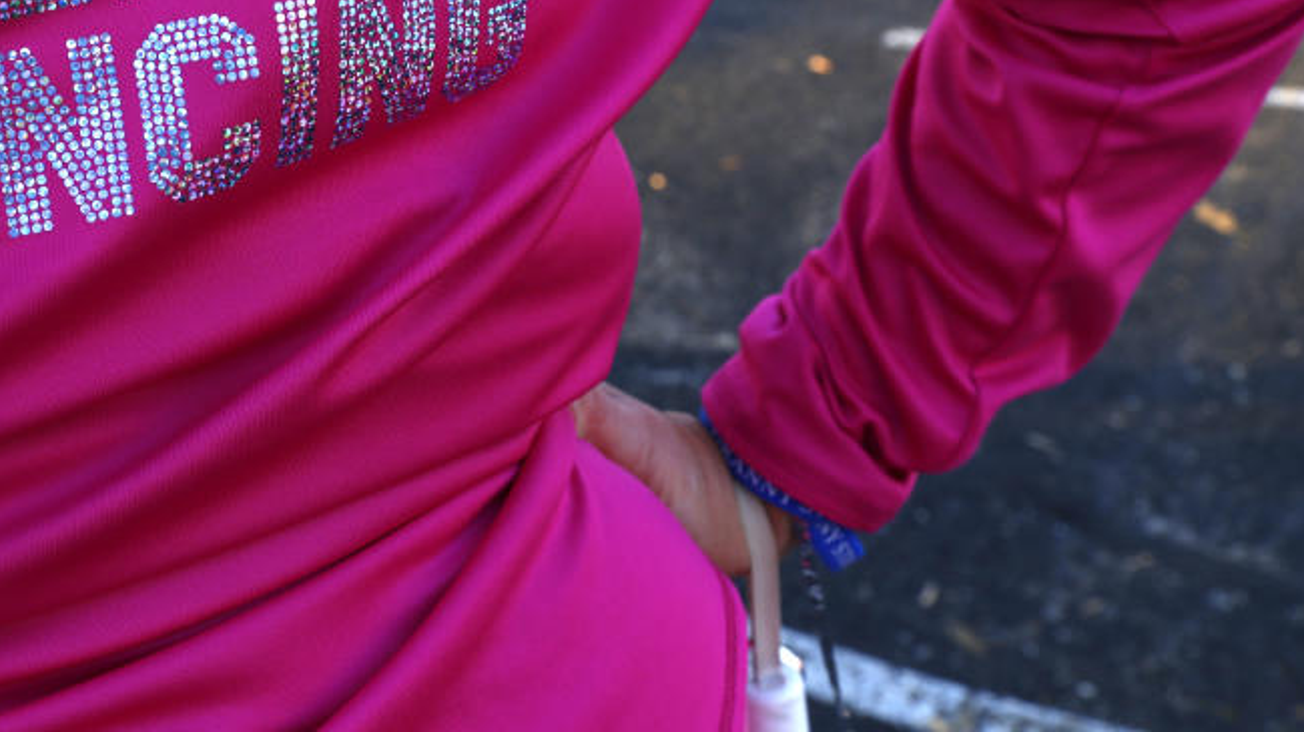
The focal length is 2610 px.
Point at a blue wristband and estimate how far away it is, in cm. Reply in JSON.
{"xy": [813, 522], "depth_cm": 87.5}
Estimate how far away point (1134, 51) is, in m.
0.759
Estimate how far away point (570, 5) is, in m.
0.686
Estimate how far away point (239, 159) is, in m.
0.643
